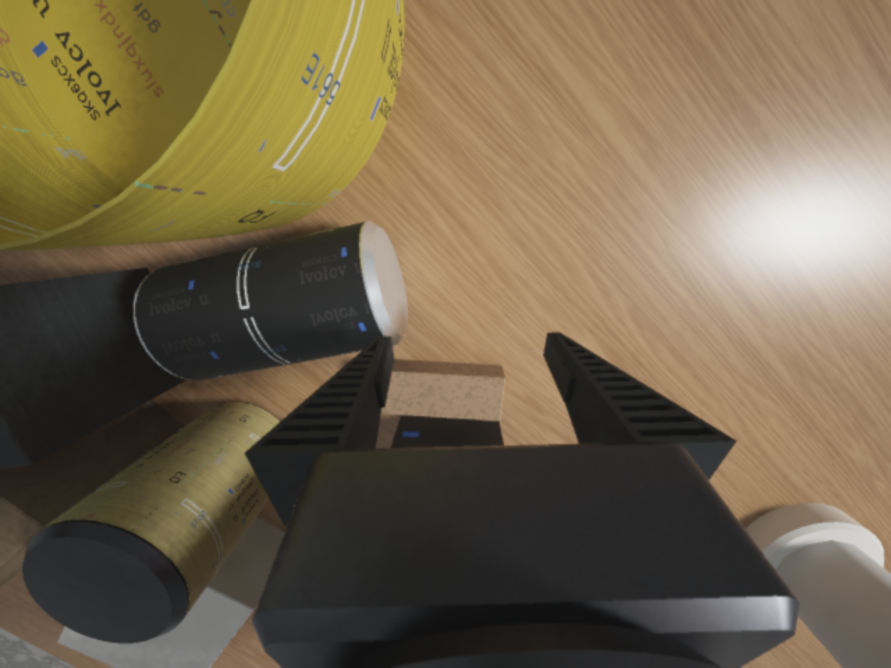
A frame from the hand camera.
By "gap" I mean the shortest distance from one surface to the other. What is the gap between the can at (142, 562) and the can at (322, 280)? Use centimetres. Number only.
3.6
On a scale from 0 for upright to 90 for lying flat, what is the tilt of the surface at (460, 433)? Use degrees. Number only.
0
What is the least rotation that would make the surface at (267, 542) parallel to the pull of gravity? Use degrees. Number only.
0
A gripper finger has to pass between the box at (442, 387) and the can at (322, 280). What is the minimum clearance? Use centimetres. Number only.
2.0
